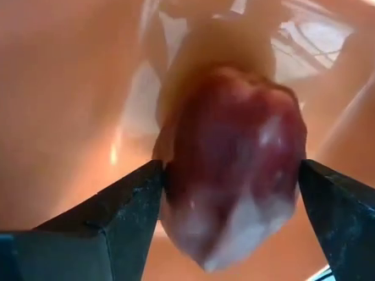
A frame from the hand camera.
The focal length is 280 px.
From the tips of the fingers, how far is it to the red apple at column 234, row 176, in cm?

1.3 cm.

